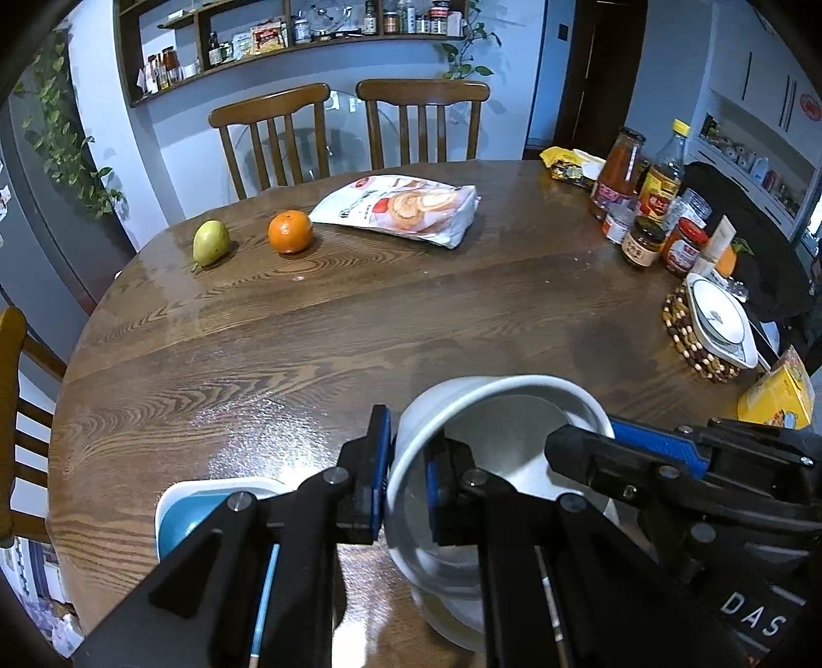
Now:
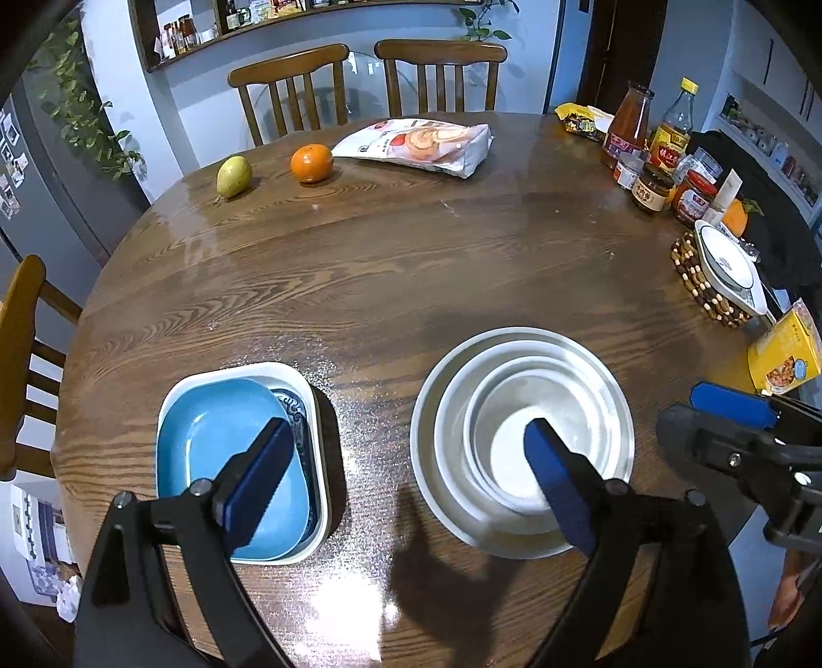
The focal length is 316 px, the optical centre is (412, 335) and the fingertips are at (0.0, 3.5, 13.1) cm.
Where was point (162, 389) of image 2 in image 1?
[155, 482]
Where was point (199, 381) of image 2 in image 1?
[193, 488]
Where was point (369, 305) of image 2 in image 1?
[357, 407]
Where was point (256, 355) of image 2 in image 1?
[244, 457]
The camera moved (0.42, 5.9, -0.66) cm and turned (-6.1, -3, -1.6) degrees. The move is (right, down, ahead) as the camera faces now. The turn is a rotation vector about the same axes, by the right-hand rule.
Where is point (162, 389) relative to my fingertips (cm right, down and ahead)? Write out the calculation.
In image 1: (155, 482)
Lens distortion: too large to triangulate
Estimated depth: about 23.4 cm
Right of the camera: about -24.5 cm
Down from the camera: about 5.3 cm
Offset = (right, down, depth) - fingertips = (-24.5, 5.3, 23.4) - (0.0, 3.5, 13.1) = (-24.5, 1.8, 10.3) cm
If I closed now, would that point be between the fingertips? no
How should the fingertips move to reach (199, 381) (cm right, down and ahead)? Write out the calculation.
In image 1: (193, 488)
Lens distortion: too large to triangulate
Estimated depth: about 20.5 cm
Right of the camera: about -16.8 cm
Down from the camera: about 3.6 cm
Offset = (right, down, depth) - fingertips = (-16.8, 3.6, 20.5) - (0.0, 3.5, 13.1) = (-16.8, 0.1, 7.4) cm
If I closed now, would that point be between the fingertips? no
